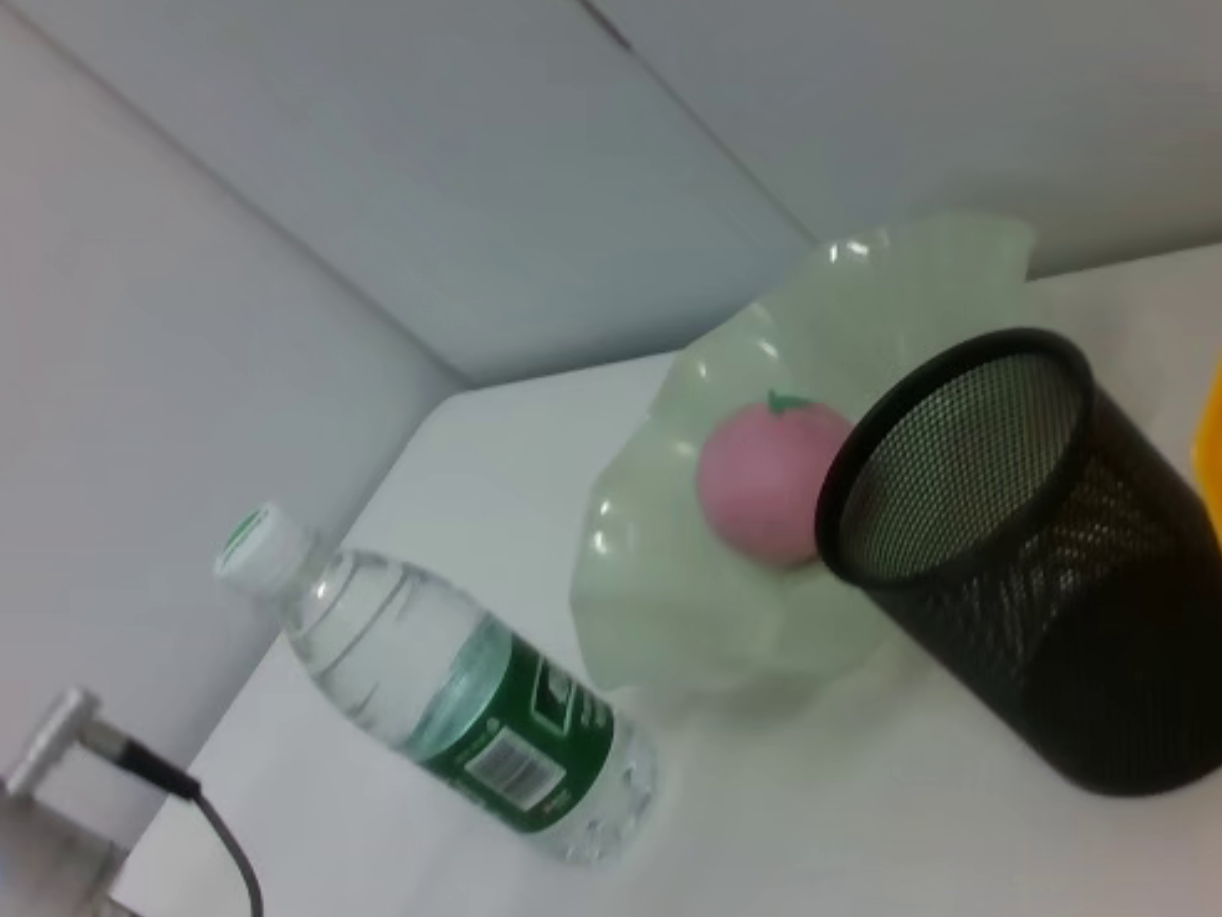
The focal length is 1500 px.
A gripper closing on the bottle needs an opening of about 6 cm.
The overall length of the bottle works out to 18 cm.
